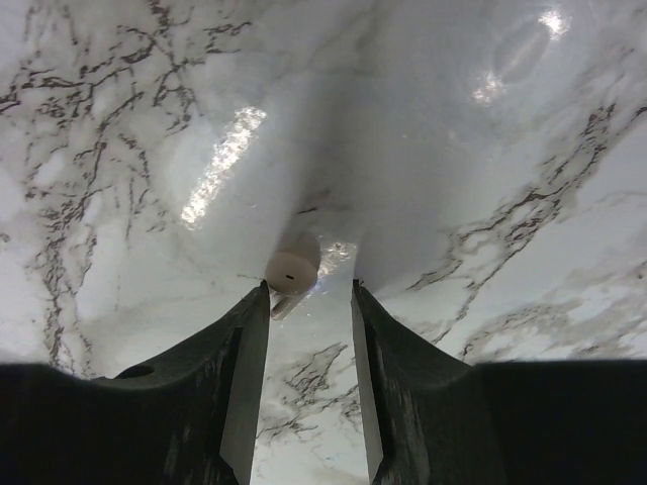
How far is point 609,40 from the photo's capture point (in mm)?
100

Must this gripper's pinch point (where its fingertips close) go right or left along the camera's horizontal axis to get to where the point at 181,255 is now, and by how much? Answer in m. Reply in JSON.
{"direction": "left", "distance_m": 0.049}

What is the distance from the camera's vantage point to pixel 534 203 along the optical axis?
0.126 m

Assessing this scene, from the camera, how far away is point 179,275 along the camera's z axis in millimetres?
156

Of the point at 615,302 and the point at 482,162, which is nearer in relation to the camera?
the point at 482,162

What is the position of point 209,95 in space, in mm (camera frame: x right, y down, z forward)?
(-35, -44, 117)

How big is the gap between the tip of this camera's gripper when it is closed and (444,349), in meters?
0.062

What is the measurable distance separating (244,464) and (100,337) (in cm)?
11.6

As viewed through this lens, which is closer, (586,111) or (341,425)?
(586,111)

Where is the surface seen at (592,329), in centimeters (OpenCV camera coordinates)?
(10.3, 3.3, 15.2)

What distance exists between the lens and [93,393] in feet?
0.137

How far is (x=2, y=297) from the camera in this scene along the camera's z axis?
0.568 feet

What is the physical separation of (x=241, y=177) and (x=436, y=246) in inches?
2.77

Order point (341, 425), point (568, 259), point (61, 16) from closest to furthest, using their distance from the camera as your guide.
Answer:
point (61, 16) < point (568, 259) < point (341, 425)

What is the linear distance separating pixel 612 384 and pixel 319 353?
0.482 ft

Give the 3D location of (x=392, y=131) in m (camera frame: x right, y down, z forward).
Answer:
(0.020, -0.034, 0.118)

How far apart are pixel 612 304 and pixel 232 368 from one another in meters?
0.138

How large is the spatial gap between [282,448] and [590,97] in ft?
0.690

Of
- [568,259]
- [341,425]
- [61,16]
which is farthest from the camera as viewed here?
[341,425]

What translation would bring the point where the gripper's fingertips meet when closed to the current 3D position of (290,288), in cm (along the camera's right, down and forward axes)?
(-0.7, -0.3, 0.2)

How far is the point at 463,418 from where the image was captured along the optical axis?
1.51 inches

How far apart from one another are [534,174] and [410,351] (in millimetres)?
72

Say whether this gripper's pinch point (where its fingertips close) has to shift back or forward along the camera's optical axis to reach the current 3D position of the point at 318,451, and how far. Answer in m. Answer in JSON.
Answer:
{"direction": "forward", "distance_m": 0.066}

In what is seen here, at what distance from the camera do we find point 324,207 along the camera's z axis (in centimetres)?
13.4

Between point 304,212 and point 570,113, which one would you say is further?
point 304,212

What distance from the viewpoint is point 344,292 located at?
153 millimetres

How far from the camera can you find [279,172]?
0.129 meters
